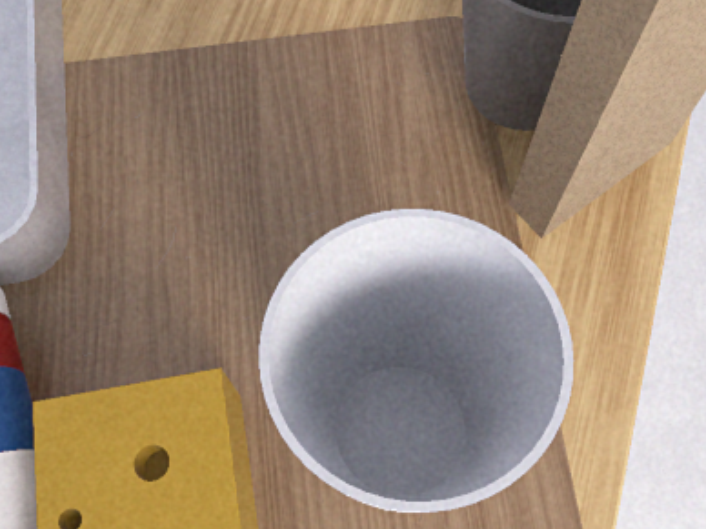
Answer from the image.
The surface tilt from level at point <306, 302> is 85 deg.
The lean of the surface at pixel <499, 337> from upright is 6 deg.
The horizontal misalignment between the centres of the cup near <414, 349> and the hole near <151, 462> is 4.0 inches.
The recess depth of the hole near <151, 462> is 0.6 inches.
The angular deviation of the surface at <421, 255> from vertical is 5 deg.
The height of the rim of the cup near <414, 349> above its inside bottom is 5.2 inches.
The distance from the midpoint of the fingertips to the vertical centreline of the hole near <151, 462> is 4.7 inches.
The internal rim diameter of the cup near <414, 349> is 3.4 inches.
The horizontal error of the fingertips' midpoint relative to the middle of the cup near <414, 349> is 2.6 inches.
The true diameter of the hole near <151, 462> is 0.6 inches.
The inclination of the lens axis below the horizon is 68 deg.
